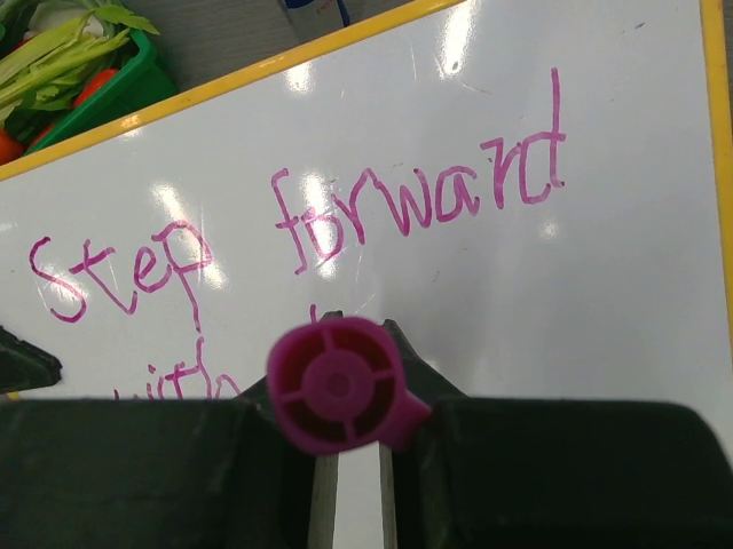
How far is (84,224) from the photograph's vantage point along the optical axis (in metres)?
0.205

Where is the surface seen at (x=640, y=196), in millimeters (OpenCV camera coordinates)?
(107, -31, 174)

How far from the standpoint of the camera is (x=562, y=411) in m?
0.034

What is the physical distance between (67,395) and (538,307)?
0.819 ft

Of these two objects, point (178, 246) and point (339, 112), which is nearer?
point (339, 112)

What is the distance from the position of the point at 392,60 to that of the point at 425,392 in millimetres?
137

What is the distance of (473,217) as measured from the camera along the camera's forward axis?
0.614ft

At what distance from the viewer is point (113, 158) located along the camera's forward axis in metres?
0.194

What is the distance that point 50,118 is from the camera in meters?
0.451

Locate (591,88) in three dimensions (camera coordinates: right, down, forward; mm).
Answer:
(83, -69, 165)

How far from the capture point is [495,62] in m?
0.167

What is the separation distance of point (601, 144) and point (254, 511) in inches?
6.99

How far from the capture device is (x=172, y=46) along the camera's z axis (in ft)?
1.729

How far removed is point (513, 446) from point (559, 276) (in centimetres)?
17.6

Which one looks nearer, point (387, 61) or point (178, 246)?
point (387, 61)

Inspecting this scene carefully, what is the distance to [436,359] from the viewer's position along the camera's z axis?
0.706ft

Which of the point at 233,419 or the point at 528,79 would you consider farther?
the point at 528,79

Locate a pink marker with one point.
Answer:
(343,387)
